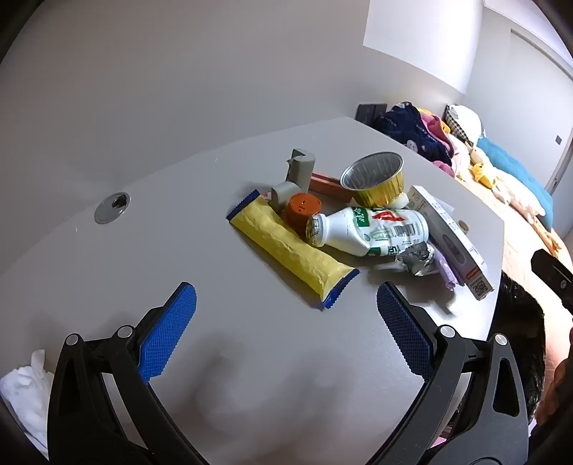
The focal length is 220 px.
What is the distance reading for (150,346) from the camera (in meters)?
0.061

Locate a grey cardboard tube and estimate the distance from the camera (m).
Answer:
(301, 170), 0.255 m

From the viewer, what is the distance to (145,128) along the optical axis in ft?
0.806

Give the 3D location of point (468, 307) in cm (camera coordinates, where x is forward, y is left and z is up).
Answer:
(18.8, -22.0, -9.8)

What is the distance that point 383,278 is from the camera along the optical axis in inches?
8.39

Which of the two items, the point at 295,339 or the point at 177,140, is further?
the point at 177,140

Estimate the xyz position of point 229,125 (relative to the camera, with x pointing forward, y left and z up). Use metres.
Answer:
(0.345, 0.102, 0.177)

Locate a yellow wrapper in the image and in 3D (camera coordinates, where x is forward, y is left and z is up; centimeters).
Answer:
(292, 252), at (20.3, -0.4, -2.3)

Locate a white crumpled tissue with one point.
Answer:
(25, 393)

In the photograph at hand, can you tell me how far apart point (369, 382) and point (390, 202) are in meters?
0.189

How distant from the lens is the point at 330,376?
0.146 meters

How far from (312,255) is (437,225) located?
6.17 inches

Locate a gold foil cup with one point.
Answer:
(374, 179)

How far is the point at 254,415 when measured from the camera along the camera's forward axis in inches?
4.70

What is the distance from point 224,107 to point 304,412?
1.326 feet

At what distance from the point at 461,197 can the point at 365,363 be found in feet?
1.267

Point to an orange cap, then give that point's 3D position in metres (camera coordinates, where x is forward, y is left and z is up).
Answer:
[301, 211], at (0.224, -0.013, 0.016)

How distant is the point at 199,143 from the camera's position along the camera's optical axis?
330mm

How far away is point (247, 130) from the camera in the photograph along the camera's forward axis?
37.8cm

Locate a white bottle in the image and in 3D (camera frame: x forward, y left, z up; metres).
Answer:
[372, 229], at (0.217, -0.088, -0.002)

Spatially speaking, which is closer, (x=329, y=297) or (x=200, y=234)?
(x=329, y=297)

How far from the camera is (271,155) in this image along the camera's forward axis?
1.167 feet

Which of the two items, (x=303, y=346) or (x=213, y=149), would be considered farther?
(x=213, y=149)
